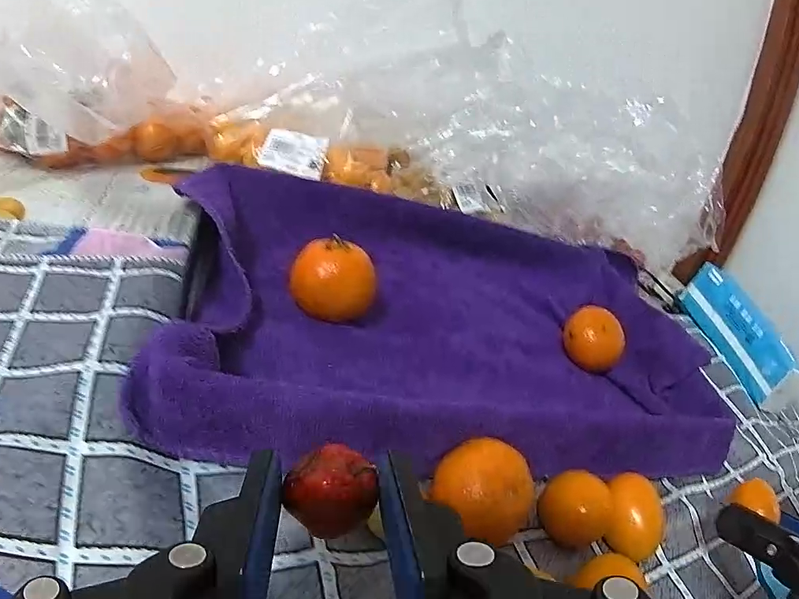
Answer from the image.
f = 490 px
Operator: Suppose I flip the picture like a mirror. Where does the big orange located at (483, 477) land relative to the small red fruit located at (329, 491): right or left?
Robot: left
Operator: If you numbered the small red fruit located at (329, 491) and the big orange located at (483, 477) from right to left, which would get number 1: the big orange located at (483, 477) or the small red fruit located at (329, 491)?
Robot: the big orange
